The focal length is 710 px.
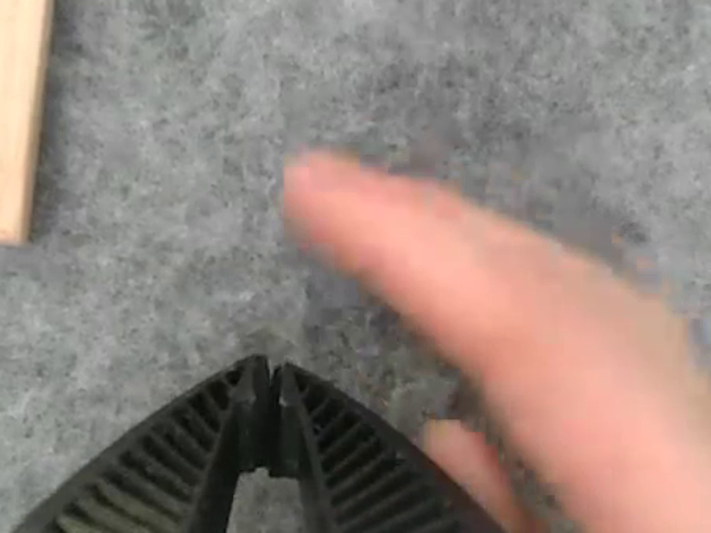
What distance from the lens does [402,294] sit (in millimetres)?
105

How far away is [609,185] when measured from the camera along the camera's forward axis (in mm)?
154

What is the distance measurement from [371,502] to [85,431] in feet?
0.18

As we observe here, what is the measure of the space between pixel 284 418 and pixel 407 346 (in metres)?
0.03

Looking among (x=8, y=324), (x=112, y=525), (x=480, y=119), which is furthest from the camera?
(x=480, y=119)

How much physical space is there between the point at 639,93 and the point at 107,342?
0.397ft

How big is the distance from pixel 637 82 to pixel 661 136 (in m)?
0.01

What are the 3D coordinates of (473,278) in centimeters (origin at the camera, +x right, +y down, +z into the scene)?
(1.6, 0.2, 9.9)

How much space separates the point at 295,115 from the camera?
0.443 ft

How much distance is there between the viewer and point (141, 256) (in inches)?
4.98

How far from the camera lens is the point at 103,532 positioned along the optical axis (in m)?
0.09

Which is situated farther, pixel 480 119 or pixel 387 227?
pixel 480 119

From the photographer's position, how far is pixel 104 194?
0.411ft

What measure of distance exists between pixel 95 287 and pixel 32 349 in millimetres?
15

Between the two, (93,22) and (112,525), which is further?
(93,22)

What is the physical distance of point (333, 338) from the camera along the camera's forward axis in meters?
0.14

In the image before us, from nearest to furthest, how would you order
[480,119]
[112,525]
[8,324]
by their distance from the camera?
[112,525] → [8,324] → [480,119]

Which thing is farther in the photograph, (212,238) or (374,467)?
(212,238)

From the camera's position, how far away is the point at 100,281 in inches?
4.90

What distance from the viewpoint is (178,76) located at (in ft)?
0.42

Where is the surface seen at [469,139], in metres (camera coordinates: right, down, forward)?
(0.023, -0.026, 0.145)

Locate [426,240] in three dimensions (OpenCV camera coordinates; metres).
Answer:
(0.010, -0.004, 0.103)
